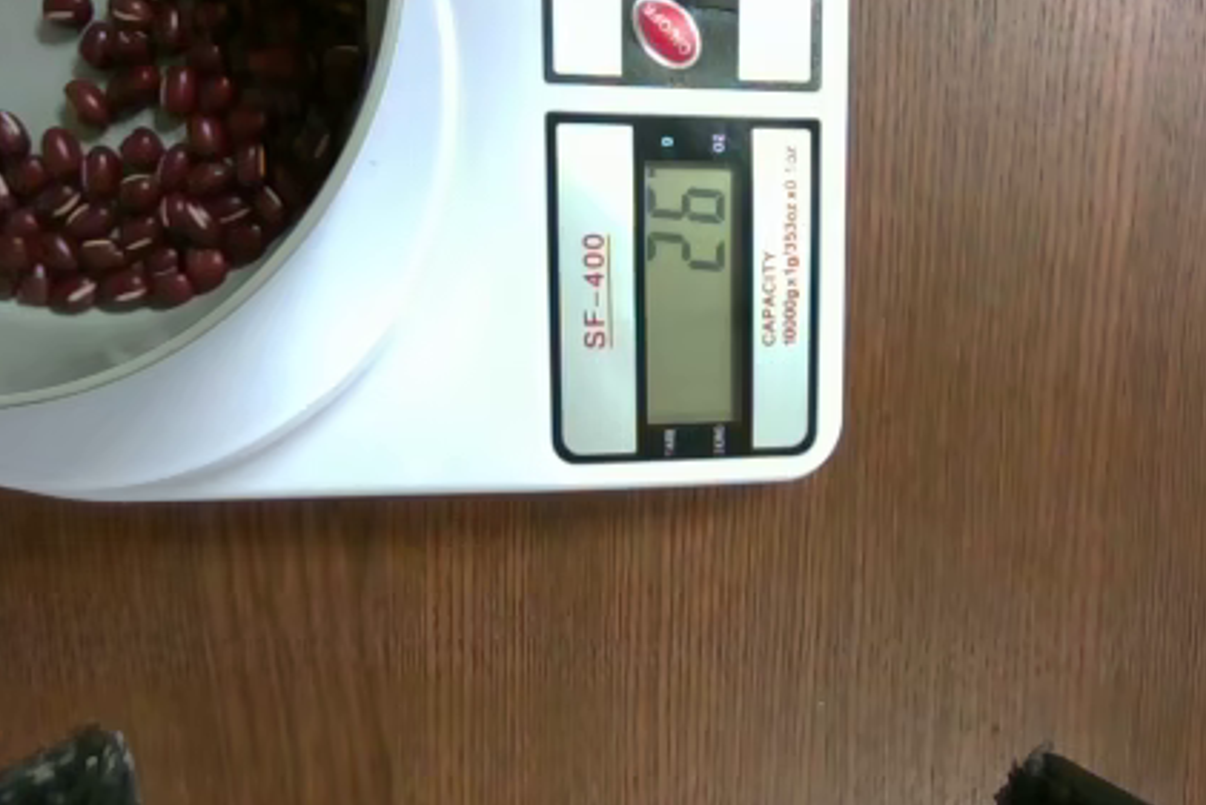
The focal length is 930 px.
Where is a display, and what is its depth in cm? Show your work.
Pixel: (691, 370)
Endpoints: (686, 163), (694, 421)
Size in pixels = √((694 - 686)² + (421 - 163)²) = 258 px
Real size ≈ 5.2 cm
Distance = focal length × real size / size in pixels = 930 × 5.2 / 258 = 18.7 cm
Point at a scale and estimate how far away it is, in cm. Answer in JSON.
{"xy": [539, 322], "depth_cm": 18.5}
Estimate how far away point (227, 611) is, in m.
0.21
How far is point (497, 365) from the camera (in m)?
0.18
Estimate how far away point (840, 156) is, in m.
0.19
